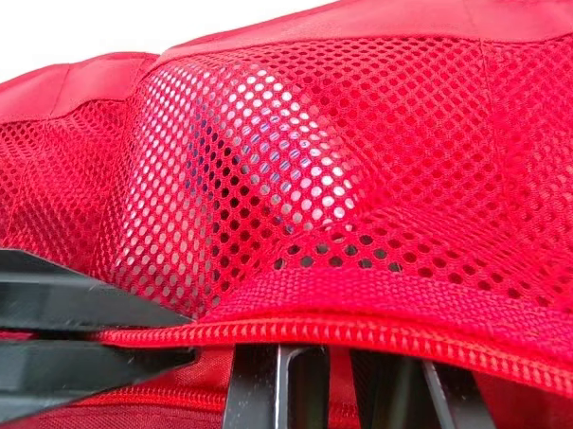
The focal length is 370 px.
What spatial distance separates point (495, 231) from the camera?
0.094 metres

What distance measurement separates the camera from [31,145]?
0.147 metres

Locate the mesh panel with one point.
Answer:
(404, 134)

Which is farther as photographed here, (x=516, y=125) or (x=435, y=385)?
(x=516, y=125)

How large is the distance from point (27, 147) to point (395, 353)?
0.157 meters

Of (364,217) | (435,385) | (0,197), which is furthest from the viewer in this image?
(0,197)

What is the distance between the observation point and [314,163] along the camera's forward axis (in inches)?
3.92

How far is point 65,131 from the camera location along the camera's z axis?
0.151 m

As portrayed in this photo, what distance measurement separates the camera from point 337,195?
93 mm

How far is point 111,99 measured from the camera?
0.507ft

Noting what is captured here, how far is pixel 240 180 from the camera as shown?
10.6 centimetres

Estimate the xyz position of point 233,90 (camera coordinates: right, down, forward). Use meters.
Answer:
(-0.017, -0.039, 0.116)

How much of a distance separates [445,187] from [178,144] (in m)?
0.083

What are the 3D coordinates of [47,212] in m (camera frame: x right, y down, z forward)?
(-0.087, -0.001, 0.132)

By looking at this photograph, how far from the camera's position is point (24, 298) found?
72mm

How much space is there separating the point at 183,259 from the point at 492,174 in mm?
92

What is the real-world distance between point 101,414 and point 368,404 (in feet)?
0.242

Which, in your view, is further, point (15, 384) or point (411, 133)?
point (411, 133)
